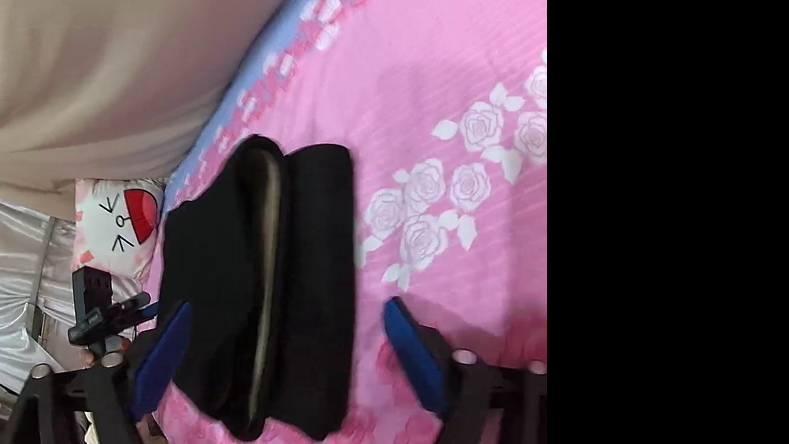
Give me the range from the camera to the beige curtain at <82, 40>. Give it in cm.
29.5
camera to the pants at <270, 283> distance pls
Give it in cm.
15.4
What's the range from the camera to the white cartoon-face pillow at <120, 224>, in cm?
84.3
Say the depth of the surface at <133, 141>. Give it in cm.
62.3
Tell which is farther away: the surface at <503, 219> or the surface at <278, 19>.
surface at <278, 19>
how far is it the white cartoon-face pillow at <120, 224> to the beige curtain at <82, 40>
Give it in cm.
65.4
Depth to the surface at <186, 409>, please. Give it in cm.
30.6
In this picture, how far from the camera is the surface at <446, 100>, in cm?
11.6
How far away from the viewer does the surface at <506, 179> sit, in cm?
8.3
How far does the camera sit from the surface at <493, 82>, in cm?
9.2
